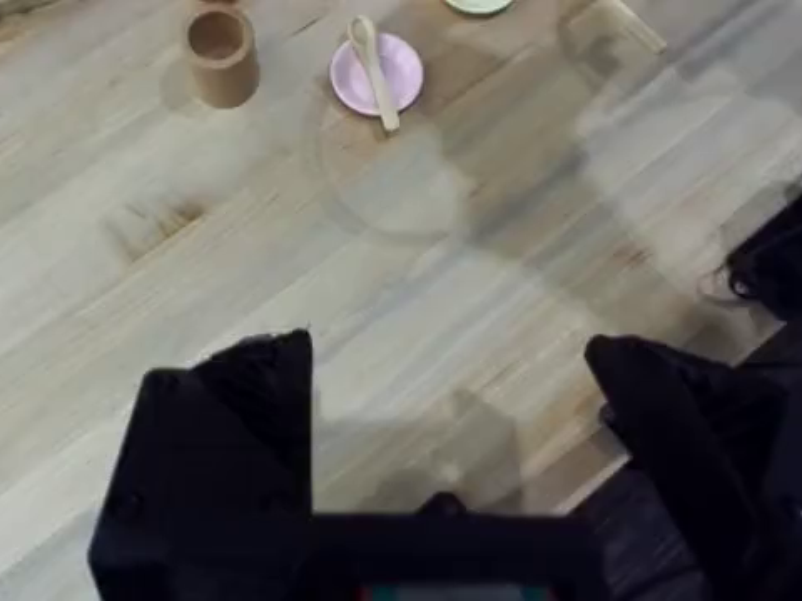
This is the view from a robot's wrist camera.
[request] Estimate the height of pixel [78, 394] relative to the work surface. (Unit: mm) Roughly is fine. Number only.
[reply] 0
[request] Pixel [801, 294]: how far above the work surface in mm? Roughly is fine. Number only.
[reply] 21
